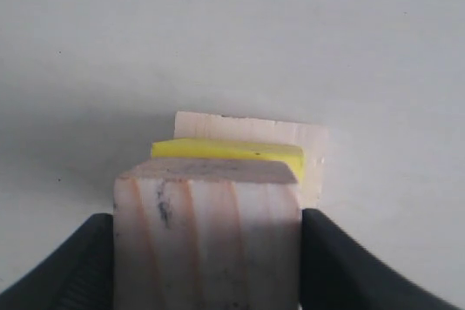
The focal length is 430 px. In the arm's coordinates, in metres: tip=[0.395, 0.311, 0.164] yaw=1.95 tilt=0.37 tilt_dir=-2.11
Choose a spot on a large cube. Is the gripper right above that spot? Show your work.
Large cube: at (315, 159)
Going straight down, the gripper lands at: (205, 245)
Error right in the picture ≈ 0.035 m
Error up in the picture ≈ 0.011 m
Picture right, in the arm's axes = (cos(yaw), sin(yaw)) = (cos(1.95), sin(1.95)) = (-0.370, 0.929)
Picture up, in the arm's axes = (-sin(yaw), cos(yaw)) = (-0.929, -0.370)
Move = error right × picture right + error up × picture up = 0.035 × (-0.370, 0.929) + 0.011 × (-0.929, -0.370) = (-0.023, 0.028) m
Target = tip + move = (0.395, 0.311) + (-0.023, 0.028) = (0.372, 0.339) m
Length of the move = √((-0.023)² + 0.028²) = 0.036 m
Lined up (within 0.02 m)? 0.036 ≥ 0.02, so no
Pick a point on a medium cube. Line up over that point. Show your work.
Medium cube: at (208, 254)
Going straight down, the gripper lands at: (205, 245)
Error right in the picture ≈ 0.003 m
Error up in the picture ≈ 0.001 m
Picture right, in the arm's axes = (cos(yaw), sin(yaw)) = (cos(1.95), sin(1.95)) = (-0.370, 0.929)
Picture up, in the arm's axes = (-sin(yaw), cos(yaw)) = (-0.929, -0.370)
Move = error right × picture right + error up × picture up = 0.003 × (-0.370, 0.929) + 0.001 × (-0.929, -0.370) = (-0.002, 0.002) m
Target = tip + move = (0.395, 0.311) + (-0.002, 0.002) = (0.393, 0.313) m
Length of the move = √((-0.002)² + 0.002²) = 0.003 m
Lined up before moving (within 0.02 m)? 0.003 < 0.02, so yes
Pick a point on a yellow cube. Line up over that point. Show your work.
Yellow cube: at (227, 151)
Going straight down, the gripper lands at: (205, 245)
Error right in the picture ≈ -0.002 m
Error up in the picture ≈ 0.020 m
Picture right, in the arm's axes = (cos(yaw), sin(yaw)) = (cos(1.95), sin(1.95)) = (-0.370, 0.929)
Picture up, in the arm's axes = (-sin(yaw), cos(yaw)) = (-0.929, -0.370)
Move = error right × picture right + error up × picture up = -0.002 × (-0.370, 0.929) + 0.020 × (-0.929, -0.370) = (-0.018, -0.009) m
Target = tip + move = (0.395, 0.311) + (-0.018, -0.009) = (0.377, 0.302) m
Length of the move = √((-0.018)² + (-0.009)²) = 0.02012 m
Lined up before moving (within 0.02 m)? 0.02012 ≥ 0.02, so no
